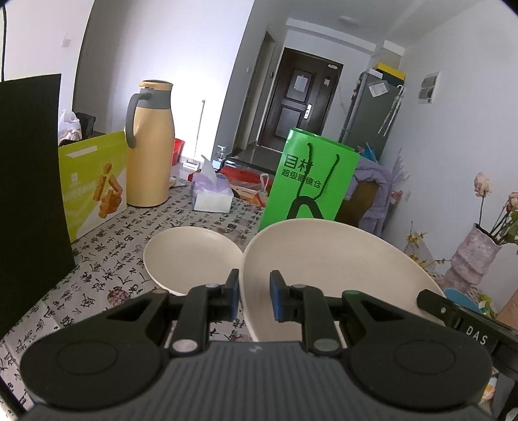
1. Would the tan thermos jug get closer to the centre if the camera's view shifted left?
Yes.
2. Would the tan thermos jug survive a crop that discards the left half of the image?
No.
